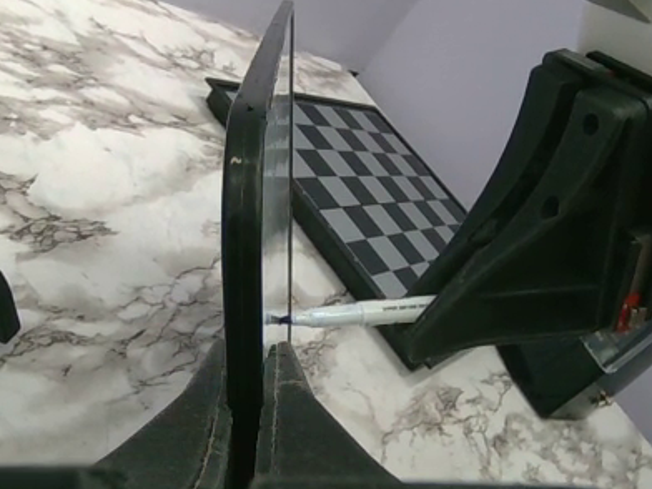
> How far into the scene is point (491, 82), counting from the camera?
Point (491, 82) sits about 88.3 centimeters away.
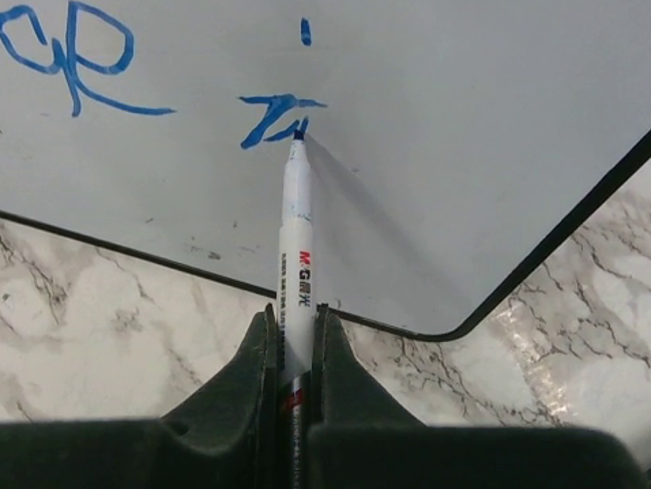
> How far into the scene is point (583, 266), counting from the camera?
Point (583, 266) sits about 24.2 centimeters away.
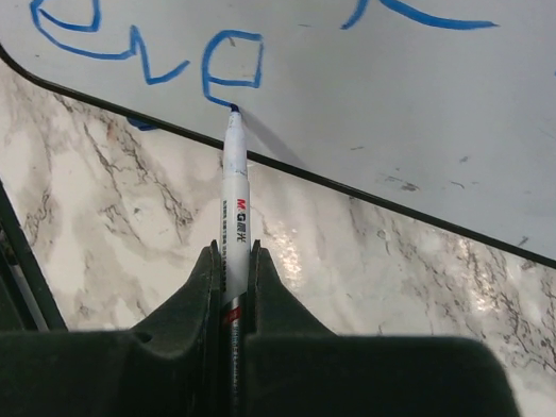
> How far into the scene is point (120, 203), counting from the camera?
Point (120, 203) sits about 24.6 centimeters away.
